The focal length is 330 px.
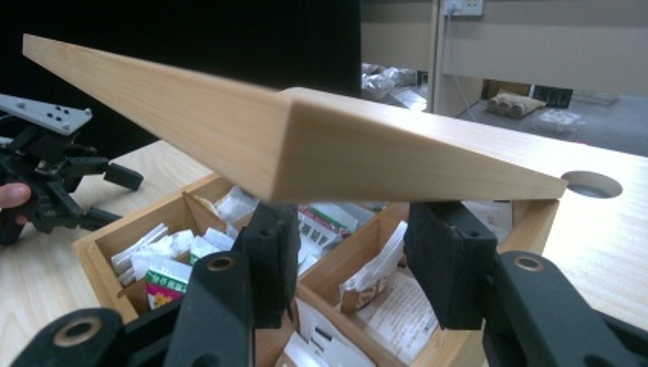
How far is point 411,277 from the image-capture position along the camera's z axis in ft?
0.66

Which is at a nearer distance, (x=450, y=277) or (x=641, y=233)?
(x=450, y=277)

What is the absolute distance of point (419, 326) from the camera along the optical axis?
17.8 centimetres

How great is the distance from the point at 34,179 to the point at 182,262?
0.726 feet

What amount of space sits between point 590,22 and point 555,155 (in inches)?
45.30

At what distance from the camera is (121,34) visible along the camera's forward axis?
797 millimetres

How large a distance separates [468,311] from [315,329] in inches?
4.23

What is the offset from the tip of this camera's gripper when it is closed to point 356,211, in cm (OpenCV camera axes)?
(1.3, 1.2, 10.5)

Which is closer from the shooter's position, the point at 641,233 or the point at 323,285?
the point at 323,285

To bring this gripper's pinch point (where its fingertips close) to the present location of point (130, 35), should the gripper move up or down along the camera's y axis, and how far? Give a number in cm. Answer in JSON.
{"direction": "up", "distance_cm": 37.0}

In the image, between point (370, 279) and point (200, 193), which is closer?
point (370, 279)

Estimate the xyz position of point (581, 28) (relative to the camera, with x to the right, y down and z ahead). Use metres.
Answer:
(0.919, -0.553, 1.175)

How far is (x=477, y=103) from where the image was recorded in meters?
1.95

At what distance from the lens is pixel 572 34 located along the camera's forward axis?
1.20m

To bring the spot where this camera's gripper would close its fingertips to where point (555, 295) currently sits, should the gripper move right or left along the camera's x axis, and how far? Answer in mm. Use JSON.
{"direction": "right", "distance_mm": 32}

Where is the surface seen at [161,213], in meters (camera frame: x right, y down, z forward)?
(-0.124, 0.023, 0.253)

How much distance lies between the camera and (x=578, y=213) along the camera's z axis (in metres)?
0.30

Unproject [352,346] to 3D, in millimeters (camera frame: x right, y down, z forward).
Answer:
(13, 75, 152)

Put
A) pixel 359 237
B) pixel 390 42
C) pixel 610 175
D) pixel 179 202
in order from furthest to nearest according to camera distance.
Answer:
pixel 390 42
pixel 610 175
pixel 179 202
pixel 359 237

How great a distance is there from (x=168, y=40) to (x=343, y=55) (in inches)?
27.69

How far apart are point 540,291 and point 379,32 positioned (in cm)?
181.9

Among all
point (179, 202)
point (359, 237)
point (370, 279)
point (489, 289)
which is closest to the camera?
point (489, 289)

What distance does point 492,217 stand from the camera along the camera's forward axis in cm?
22.3

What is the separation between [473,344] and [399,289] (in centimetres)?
5.3

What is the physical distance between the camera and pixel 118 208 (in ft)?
1.29

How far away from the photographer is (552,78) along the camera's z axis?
1.31 m

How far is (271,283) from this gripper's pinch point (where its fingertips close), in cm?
4.7
